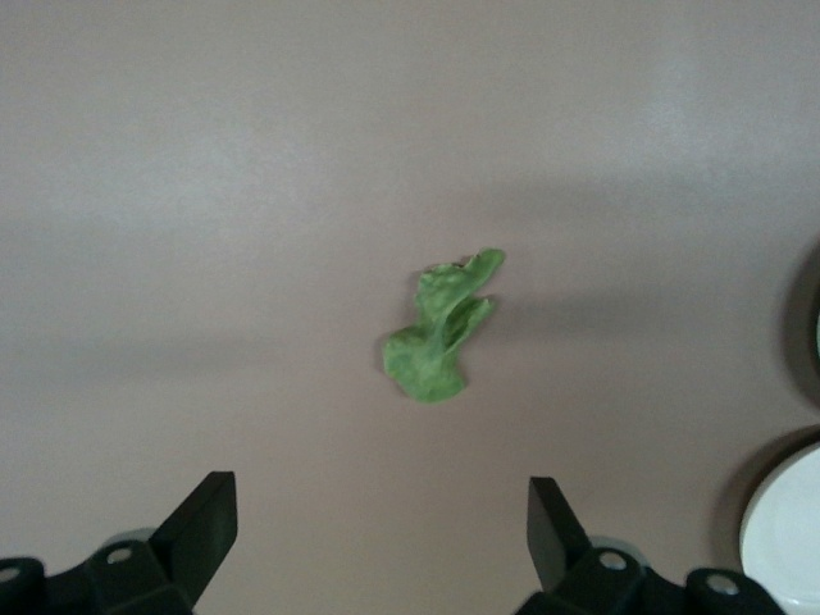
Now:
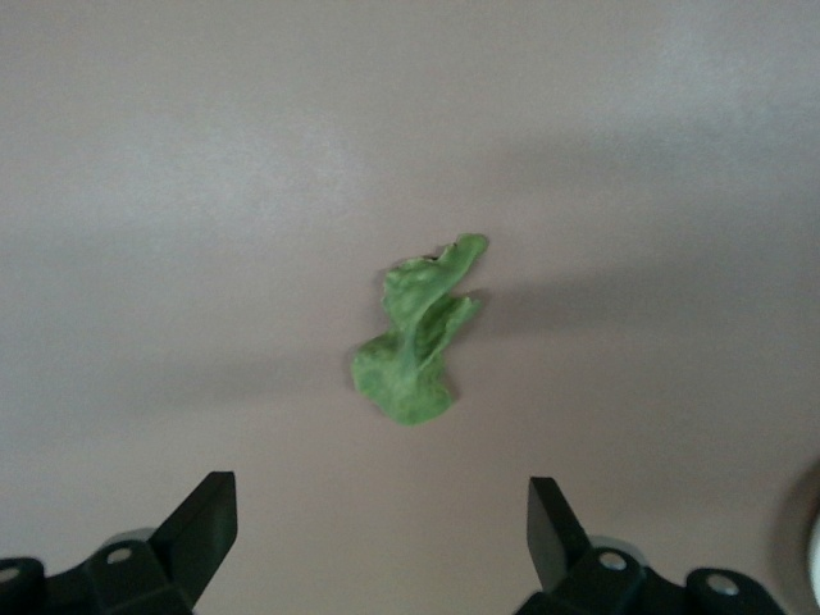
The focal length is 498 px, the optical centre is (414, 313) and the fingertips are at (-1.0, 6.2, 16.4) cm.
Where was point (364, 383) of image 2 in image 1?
[392, 365]
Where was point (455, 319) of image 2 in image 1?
[475, 316]
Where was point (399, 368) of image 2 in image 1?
[427, 352]
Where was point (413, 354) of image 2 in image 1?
[441, 342]
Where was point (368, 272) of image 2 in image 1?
[404, 273]
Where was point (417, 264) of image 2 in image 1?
[447, 269]
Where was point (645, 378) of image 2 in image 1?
[622, 379]
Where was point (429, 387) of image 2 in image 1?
[449, 371]
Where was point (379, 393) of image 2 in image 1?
[405, 374]
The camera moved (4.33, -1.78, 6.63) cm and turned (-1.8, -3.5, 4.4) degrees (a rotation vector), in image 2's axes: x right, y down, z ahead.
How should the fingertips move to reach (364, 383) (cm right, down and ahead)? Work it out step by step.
In image 1: (392, 365)
Lens distortion: small
With the camera's turn undone = (392, 365) rotated by (1.8, 3.5, -4.4) degrees = (426, 350)
Shift in x = 426 - 364 = 62 px
Pixels from centre = 426 - 414 = 12 px
Depth = (focal length * move right - pixels from centre * move ahead) / shift = (498 * 4.33 - 12 * 6.63) / 62 = (2156.34 - 79.56) / 62 = 2076.78 / 62 = 33.5 cm
Right of the camera = (x - centre x) * depth / focal length = (364 - 414) * 33.5 / 498 = -3.4 cm
Down from the camera = (y - centre y) * depth / focal length = (383 - 313) * 33.5 / 498 = 4.7 cm
From the fingertips = (right, down, depth) - fingertips = (-3.4, 4.7, 33.5) - (-1.0, 6.2, 16.4) = (-2.4, -1.5, 17.1) cm
Would the fingertips close on that exact spot? no
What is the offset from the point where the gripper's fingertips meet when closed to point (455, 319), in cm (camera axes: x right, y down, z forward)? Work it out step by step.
In image 1: (475, 316)
Lens distortion: small
With the camera's turn undone = (475, 316) rotated by (1.8, 3.5, -4.4) degrees = (506, 294)
Shift in x = 506 - 455 = 51 px
Pixels from centre = 506 - 414 = 92 px
Depth = (focal length * move right - pixels from centre * move ahead) / shift = (498 * 4.33 - 92 * 6.63) / 51 = (2156.34 - 609.96) / 51 = 1546.38 / 51 = 30.3 cm
Right of the camera = (x - centre x) * depth / focal length = (455 - 414) * 30.3 / 498 = 2.5 cm
Down from the camera = (y - centre y) * depth / focal length = (319 - 313) * 30.3 / 498 = 0.4 cm
From the fingertips = (right, down, depth) - fingertips = (2.5, 0.4, 30.3) - (-1.0, 6.2, 16.4) = (3.5, -5.8, 13.9) cm
Would the fingertips close on that exact spot? no
